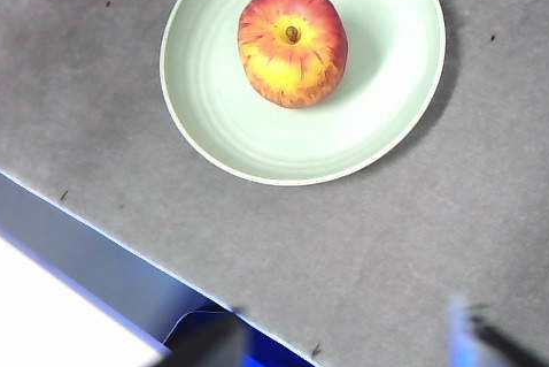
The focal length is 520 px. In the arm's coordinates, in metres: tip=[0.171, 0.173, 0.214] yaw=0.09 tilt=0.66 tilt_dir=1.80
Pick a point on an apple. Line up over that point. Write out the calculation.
Apple: at (293, 46)
Spot straight below the gripper: (384, 350)
Error right in the picture ≈ -0.050 m
Error up in the picture ≈ 0.174 m
Picture right, in the arm's axes = (cos(yaw), sin(yaw)) = (cos(0.09), sin(0.09)) = (0.996, 0.090)
Picture up, in the arm's axes = (-sin(yaw), cos(yaw)) = (-0.090, 0.996)
Move = error right * picture right + error up * picture up = -0.050 * (0.996, 0.090) + 0.174 * (-0.090, 0.996) = (-0.065, 0.169) m
Goal = tip + move = (0.171, 0.173) + (-0.065, 0.169) = (0.106, 0.342) m
Length of the move = sqrt((-0.065)^2 + 0.169^2) = 0.181 m
Already lined up (within 0.02 m)? 0.181 >= 0.02, so no
